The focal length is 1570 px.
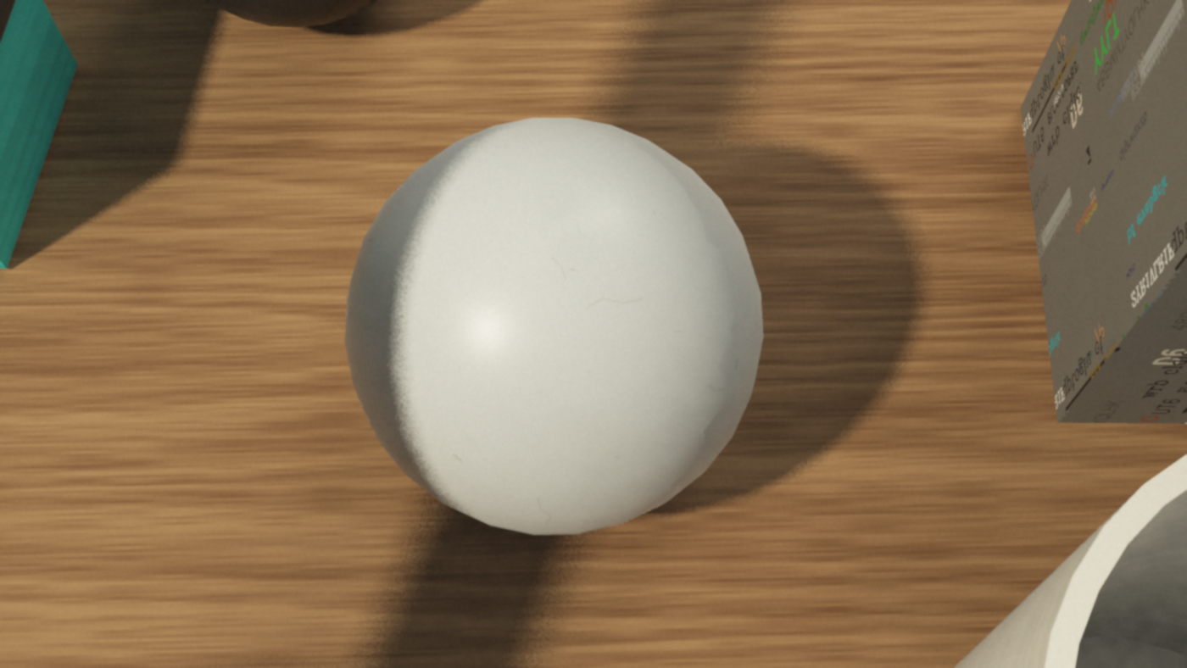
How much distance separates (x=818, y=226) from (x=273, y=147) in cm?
10.6

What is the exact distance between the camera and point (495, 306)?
0.725 ft

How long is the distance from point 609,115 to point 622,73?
1.0cm

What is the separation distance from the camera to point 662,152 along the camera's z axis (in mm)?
244

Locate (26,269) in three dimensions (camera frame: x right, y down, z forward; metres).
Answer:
(-0.106, -0.012, 0.294)

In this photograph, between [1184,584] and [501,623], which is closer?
[1184,584]

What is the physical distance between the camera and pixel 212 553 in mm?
273

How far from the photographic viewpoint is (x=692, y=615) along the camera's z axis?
269 millimetres

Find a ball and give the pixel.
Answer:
[554, 325]

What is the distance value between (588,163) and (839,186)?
3.37 inches

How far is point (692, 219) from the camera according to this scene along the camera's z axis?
23.3 cm

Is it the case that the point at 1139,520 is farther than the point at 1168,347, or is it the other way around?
the point at 1168,347

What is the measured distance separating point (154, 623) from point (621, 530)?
0.081 meters

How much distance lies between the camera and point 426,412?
0.228 meters

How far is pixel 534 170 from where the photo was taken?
0.751 ft

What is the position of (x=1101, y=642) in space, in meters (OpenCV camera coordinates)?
(0.085, 0.052, 0.263)

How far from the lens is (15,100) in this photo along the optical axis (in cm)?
28.7

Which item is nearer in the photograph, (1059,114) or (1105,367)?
(1105,367)
